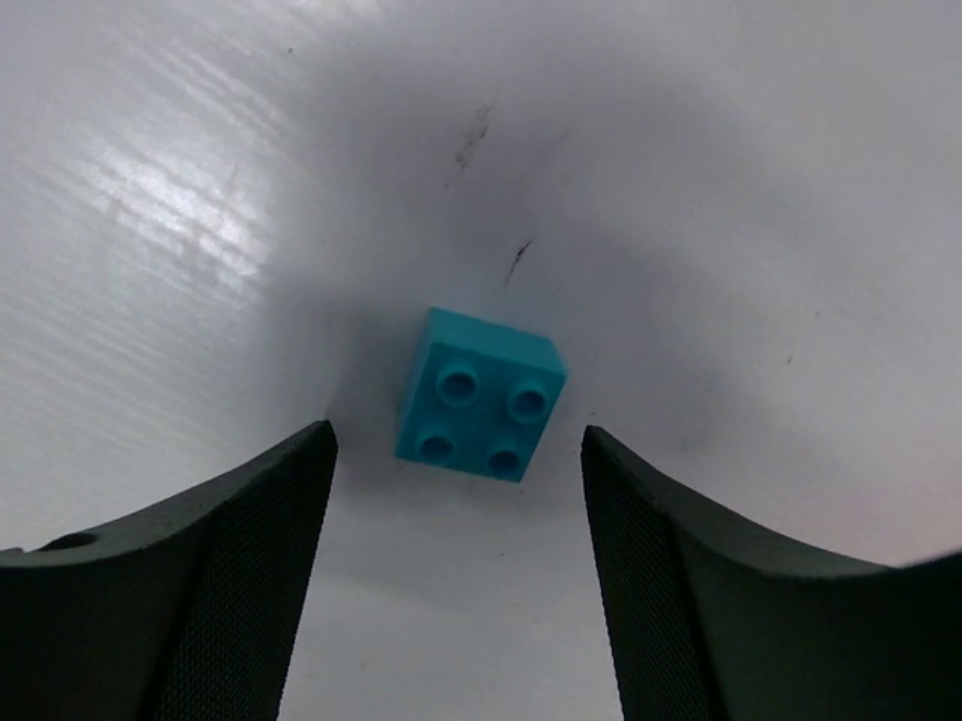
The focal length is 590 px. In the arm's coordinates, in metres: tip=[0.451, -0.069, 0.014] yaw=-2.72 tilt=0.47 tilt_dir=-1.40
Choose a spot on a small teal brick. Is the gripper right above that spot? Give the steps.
Small teal brick: at (486, 382)
Where the gripper would land: (455, 434)
Gap right in the image ~ 0.005 m
Gap up in the image ~ 0.021 m
Image right, in the arm's axes = (cos(yaw), sin(yaw)) = (cos(-2.72), sin(-2.72)) = (-0.912, -0.409)
Image up, in the arm's axes = (-sin(yaw), cos(yaw)) = (0.409, -0.912)
Move = gap right * image right + gap up * image up = 0.005 * (-0.912, -0.409) + 0.021 * (0.409, -0.912) = (0.004, -0.021) m
Target = tip + move = (0.451, -0.069) + (0.004, -0.021) = (0.455, -0.090) m
Distance to move = sqrt(0.004**2 + (-0.021)**2) = 0.021 m
Lined up (within 0.02 m)? 0.021 >= 0.02, so no
